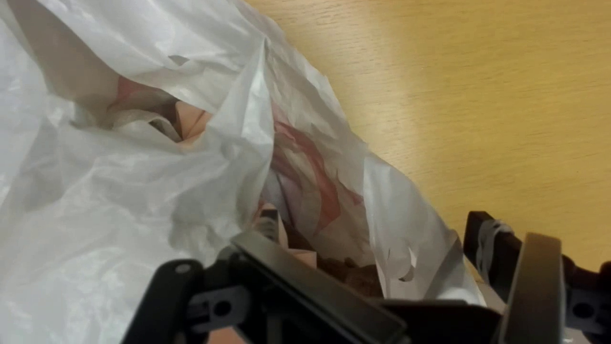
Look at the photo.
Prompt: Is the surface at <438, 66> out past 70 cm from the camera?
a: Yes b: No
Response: b

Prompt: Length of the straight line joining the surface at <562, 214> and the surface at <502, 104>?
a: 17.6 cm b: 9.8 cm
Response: a

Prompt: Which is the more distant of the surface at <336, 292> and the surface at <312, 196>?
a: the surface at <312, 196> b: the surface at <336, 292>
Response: a

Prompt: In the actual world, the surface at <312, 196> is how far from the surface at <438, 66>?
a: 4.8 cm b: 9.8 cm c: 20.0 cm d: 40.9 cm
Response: c

